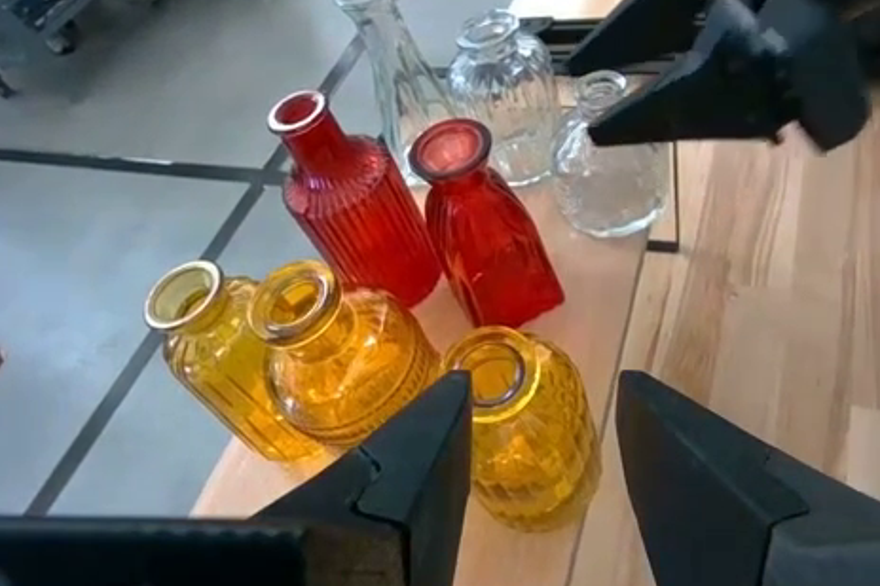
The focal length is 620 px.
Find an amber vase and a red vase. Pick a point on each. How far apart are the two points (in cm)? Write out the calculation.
Amber vase: at (537, 465), depth ~ 21.3 cm
Red vase: at (348, 198), depth ~ 29.4 cm
Gap across the image ~ 13.5 cm
Depth gap = 29.4 - 21.3 = 8.1 cm
Total distance = sqrt(gap across the image**2 + depth gap**2) = sqrt(13.5**2 + 8.1**2) = 15.7 cm
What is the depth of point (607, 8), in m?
0.745
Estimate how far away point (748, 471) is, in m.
0.069
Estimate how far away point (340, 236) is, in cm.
30.6
